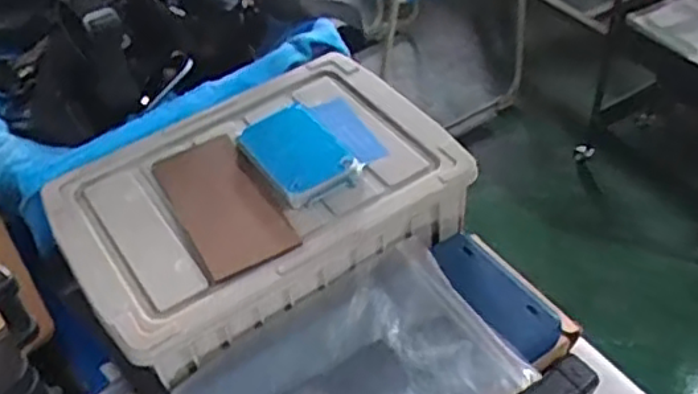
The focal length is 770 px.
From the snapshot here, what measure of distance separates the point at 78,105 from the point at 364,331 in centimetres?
35.7

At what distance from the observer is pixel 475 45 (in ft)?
7.107

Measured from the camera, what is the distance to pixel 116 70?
2.390 ft

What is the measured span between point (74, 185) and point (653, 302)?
4.424 feet

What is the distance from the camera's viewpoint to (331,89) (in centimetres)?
68.8

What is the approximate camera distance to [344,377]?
535mm

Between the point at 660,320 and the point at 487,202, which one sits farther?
the point at 487,202

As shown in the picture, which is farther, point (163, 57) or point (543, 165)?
point (543, 165)

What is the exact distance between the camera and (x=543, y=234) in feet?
6.085

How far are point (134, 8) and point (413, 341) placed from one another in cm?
44.2

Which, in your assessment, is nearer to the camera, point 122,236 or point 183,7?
point 122,236

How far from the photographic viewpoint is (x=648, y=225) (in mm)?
1775

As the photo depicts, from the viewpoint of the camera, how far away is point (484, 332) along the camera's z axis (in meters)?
0.550

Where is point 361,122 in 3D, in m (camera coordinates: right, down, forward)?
(0.011, -0.064, 0.657)

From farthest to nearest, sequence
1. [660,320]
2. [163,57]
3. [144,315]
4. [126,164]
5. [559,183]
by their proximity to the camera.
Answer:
[559,183]
[660,320]
[163,57]
[126,164]
[144,315]

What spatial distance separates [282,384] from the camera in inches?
21.14

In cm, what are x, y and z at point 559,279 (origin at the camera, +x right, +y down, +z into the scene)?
(49.8, 19.5, 181.7)

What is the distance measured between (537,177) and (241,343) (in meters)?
1.409

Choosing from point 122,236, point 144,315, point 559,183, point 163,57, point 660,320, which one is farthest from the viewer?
point 559,183

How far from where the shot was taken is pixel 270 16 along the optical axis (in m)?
0.804

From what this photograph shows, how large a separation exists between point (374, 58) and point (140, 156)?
1652 millimetres

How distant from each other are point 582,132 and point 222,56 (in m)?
1.409

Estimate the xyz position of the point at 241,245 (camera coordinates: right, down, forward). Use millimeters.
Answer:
(-79, 35, 561)
